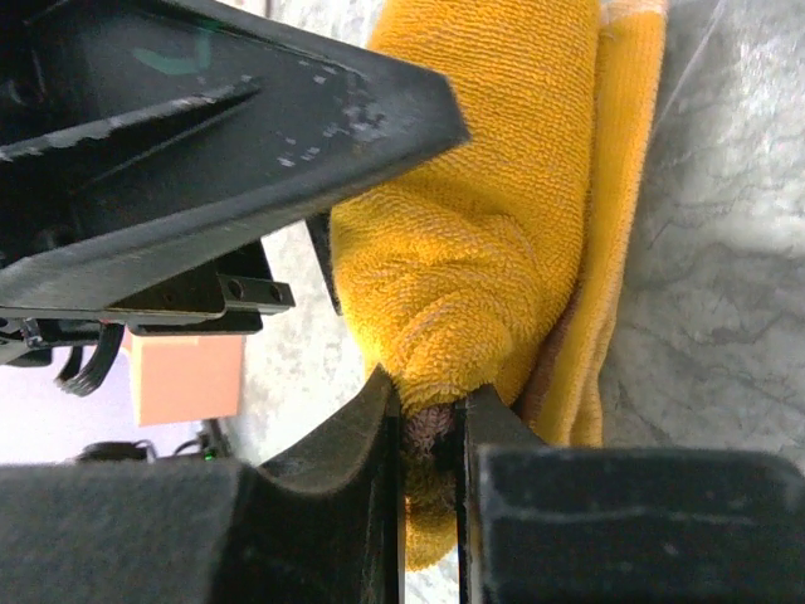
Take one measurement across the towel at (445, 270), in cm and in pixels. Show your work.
Actual size ≈ 7.2 cm
Edges: (332, 253), (617, 297)
Apparent size = √((617 − 332)² + (297 − 253)²) = 288 px
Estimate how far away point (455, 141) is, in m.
0.092
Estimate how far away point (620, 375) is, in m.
0.146
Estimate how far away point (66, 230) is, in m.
0.097
